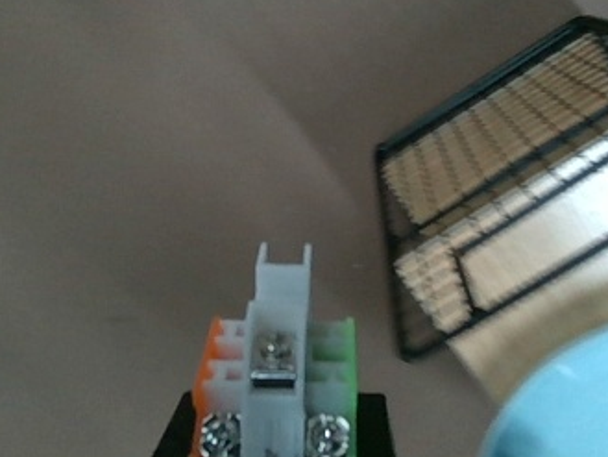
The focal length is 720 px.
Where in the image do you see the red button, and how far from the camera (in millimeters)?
(276, 413), 125 millimeters

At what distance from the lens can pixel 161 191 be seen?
1.606ft

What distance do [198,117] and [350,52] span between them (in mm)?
107

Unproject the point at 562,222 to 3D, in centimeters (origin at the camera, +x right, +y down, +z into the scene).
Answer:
(11.5, -0.3, 31.5)

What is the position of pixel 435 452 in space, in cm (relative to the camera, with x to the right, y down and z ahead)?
(10.0, 17.0, 55.1)

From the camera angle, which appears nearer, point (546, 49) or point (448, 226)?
point (448, 226)

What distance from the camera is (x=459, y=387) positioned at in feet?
1.736

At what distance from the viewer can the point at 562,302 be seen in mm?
328

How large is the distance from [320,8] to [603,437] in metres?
0.288

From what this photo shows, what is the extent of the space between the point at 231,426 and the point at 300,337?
0.070 ft

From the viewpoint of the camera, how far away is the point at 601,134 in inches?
11.79

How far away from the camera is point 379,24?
43.8 centimetres

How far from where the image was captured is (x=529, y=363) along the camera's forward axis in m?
0.340

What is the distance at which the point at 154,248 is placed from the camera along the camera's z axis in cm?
50.5

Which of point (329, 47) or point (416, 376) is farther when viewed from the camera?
point (416, 376)

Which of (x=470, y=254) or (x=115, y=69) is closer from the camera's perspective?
(x=470, y=254)

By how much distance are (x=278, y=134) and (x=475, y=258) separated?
0.620ft

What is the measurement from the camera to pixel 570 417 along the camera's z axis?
345 mm
